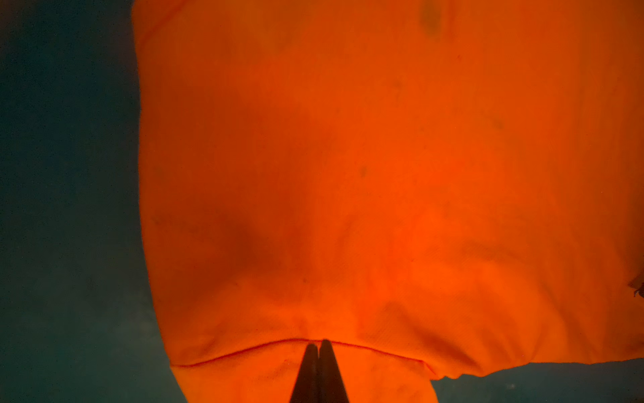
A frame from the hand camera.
Query: Q: distance between the spot at pixel (64, 321) and the spot at pixel (400, 331)? (Unit: mm) Answer in JSON.
Result: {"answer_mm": 187}
Query: ok so the spot at pixel (176, 212) and the spot at pixel (400, 331), which one is further away from the camera in this shot
Answer in JSON.
Result: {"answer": "spot at pixel (400, 331)"}
Query: What's the depth to the spot at pixel (445, 61)? (Unit: mm) Answer in JSON.
Result: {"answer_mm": 145}
Query: For this image, determine the depth of the spot at pixel (96, 85). (Unit: mm) Answer in JSON.
Result: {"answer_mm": 105}
Query: camera distance: the spot at pixel (531, 243) less than the spot at pixel (64, 321)? Answer in JSON.
Result: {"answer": false}
Query: What's the depth to the spot at pixel (116, 325)? (Unit: mm) Answer in JSON.
Result: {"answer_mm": 118}
Query: How long would a straight line from the spot at pixel (445, 61) to the spot at pixel (96, 85) be? (Unit: mm) Answer in JSON.
Result: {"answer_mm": 192}
